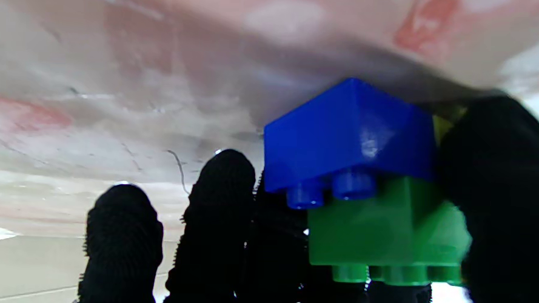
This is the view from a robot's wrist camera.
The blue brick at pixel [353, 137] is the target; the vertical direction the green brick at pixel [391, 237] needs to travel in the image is up.
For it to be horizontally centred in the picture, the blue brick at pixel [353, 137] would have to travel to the left.
